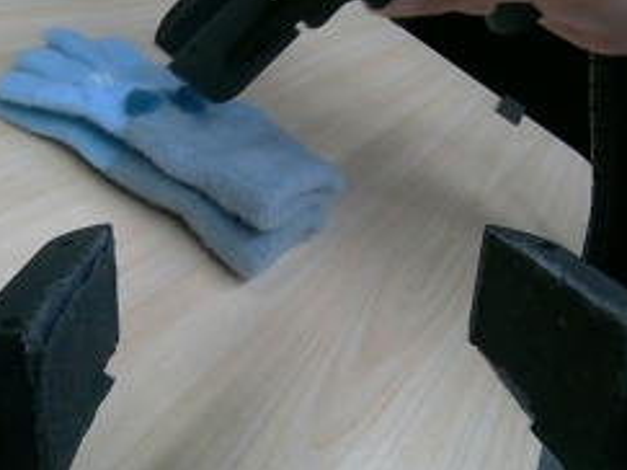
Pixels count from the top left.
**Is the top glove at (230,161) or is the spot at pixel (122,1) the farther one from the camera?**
spot at pixel (122,1)

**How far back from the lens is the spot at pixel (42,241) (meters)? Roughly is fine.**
0.17

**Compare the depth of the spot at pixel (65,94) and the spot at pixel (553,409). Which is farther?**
spot at pixel (65,94)

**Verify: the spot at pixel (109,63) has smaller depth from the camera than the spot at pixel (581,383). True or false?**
False

